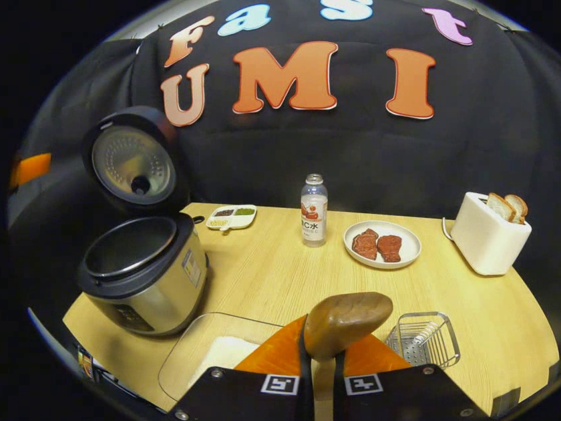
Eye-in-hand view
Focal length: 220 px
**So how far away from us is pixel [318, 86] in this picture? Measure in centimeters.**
53.0cm

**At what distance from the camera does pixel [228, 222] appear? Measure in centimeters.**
65.2cm

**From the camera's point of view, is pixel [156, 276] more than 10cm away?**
yes

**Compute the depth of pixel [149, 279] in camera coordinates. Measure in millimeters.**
230mm

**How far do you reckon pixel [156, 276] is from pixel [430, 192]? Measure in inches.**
28.9in

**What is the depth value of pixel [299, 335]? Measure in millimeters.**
106mm

